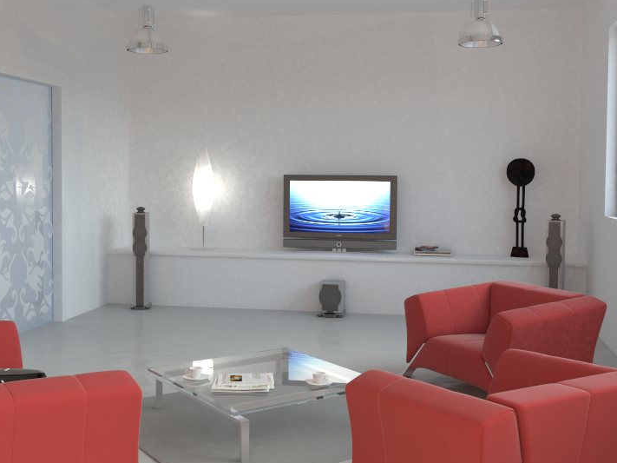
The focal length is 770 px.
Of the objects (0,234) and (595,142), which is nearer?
(0,234)

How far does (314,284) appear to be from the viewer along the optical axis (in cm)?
888

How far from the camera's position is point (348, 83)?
9.25 m

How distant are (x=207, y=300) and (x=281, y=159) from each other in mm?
1937

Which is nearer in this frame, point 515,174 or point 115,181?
point 515,174

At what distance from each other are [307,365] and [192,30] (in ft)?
18.6

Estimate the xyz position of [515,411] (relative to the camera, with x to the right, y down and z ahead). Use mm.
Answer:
(774, 670, 2894)

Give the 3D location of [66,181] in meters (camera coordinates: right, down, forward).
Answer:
(-2.58, -0.54, 8.20)

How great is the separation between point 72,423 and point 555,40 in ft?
24.1

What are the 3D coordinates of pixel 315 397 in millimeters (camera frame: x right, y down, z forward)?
(40, 959, 4497)

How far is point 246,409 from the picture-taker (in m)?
4.26

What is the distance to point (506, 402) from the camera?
293cm

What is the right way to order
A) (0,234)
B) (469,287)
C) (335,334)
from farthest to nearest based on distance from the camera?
(335,334) > (0,234) > (469,287)

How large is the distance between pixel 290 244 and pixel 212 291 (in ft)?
3.54

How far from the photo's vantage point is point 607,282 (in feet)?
23.9

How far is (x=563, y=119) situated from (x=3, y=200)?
6.11 m

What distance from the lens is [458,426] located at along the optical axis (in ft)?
9.47

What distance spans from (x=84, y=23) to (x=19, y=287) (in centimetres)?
304

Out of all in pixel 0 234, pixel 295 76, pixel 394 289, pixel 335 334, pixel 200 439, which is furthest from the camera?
pixel 295 76

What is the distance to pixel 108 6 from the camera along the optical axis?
8858 mm

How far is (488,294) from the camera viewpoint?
6110mm

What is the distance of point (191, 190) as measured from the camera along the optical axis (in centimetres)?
969

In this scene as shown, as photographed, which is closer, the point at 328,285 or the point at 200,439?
the point at 200,439
